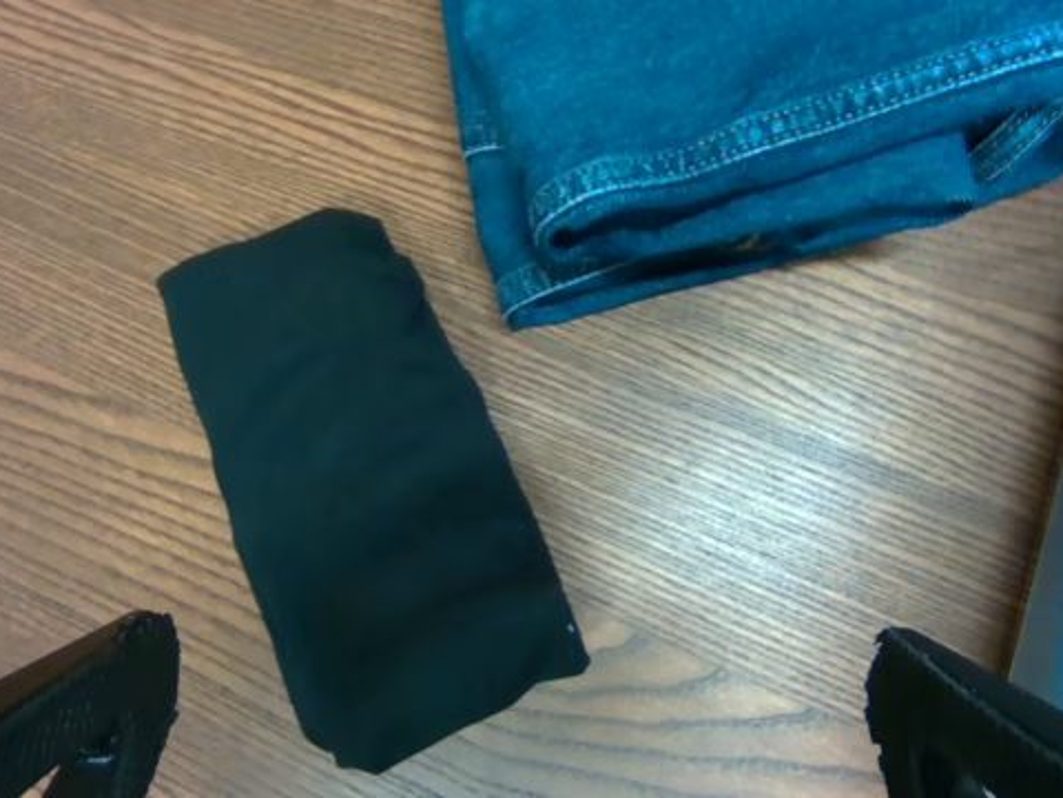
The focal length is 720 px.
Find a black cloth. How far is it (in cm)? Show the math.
Pixel: (393, 550)
Edges: (271, 233), (459, 729)
Size in pixels = sqrt((459 - 271)^2 + (729 - 233)^2) = 530 px
Actual size ≈ 18.5 cm
Distance from the camera = focal length * actual size / size in pixels = 720 * 18.5 / 530 = 25.1 cm
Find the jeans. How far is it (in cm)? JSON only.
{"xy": [707, 136], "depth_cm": 21.7}
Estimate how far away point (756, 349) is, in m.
0.272
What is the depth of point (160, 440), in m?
0.289
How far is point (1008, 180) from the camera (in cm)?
26.1
